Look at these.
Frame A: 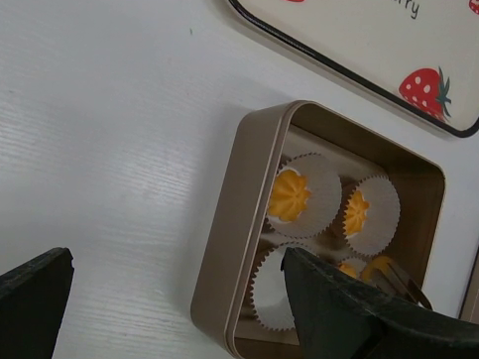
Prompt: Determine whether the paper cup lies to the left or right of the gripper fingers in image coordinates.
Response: right

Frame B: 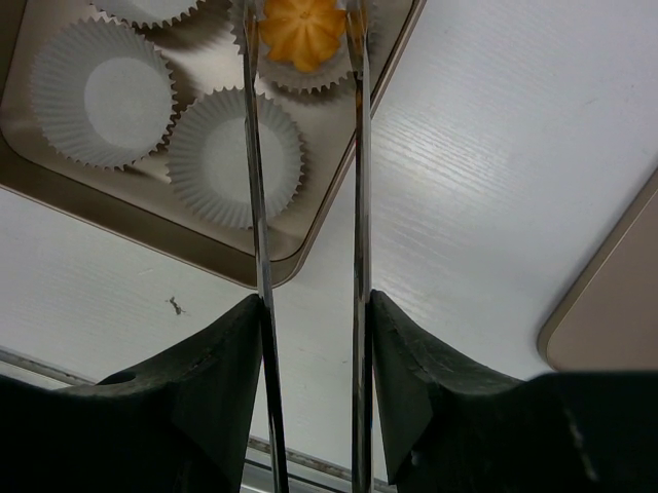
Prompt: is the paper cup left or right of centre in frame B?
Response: left

